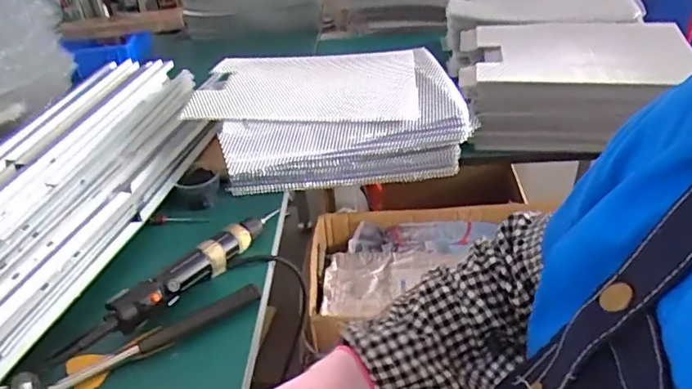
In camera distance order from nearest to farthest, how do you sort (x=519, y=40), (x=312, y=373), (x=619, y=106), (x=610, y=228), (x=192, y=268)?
(x=610, y=228) < (x=312, y=373) < (x=192, y=268) < (x=619, y=106) < (x=519, y=40)

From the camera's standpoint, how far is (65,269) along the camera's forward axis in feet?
1.838

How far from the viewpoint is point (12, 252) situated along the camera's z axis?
0.565 metres

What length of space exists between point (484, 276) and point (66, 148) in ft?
1.713

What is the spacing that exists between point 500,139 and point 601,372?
55.4 centimetres

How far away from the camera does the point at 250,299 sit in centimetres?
58.3

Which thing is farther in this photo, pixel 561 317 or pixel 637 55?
pixel 637 55

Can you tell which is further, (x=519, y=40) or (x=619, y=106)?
(x=519, y=40)

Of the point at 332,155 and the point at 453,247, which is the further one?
the point at 453,247

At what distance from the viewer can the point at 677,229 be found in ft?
0.766

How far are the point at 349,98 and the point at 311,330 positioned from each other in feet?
1.237

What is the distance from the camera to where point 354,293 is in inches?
32.05

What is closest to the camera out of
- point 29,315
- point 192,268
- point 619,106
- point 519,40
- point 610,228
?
point 610,228

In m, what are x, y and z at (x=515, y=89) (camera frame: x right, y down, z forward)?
(0.239, -0.148, 0.743)

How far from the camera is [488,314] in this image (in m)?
0.420

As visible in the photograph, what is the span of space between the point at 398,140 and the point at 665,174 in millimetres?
483

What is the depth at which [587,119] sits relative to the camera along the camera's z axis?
728 millimetres

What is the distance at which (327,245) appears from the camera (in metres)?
0.916

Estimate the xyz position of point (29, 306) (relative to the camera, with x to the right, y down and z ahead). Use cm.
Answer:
(-30.7, 10.9, 51.2)

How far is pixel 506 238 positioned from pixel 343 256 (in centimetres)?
46.7

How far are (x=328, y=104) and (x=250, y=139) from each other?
0.615 ft

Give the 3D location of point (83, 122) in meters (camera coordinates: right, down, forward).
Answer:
(-0.341, -0.094, 0.683)

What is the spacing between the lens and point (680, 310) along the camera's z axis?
0.214 m
